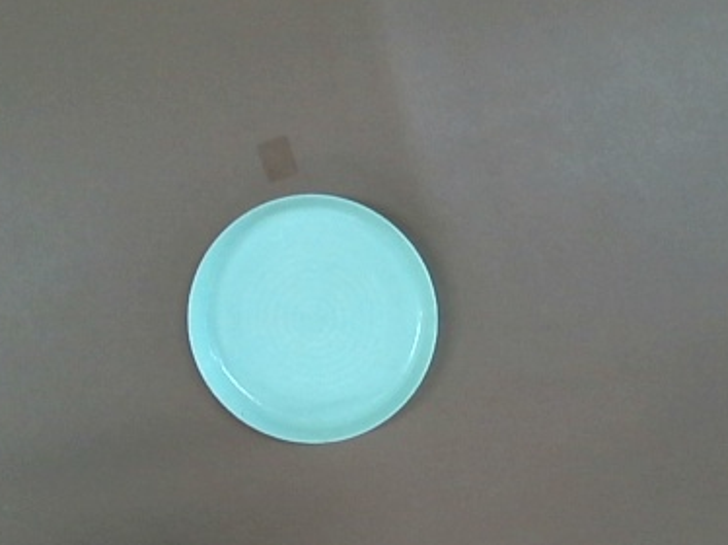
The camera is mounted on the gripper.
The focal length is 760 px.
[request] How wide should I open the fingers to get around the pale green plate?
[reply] Approximately 7.4 in.
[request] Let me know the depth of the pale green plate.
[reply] Approximately 22.6 in.
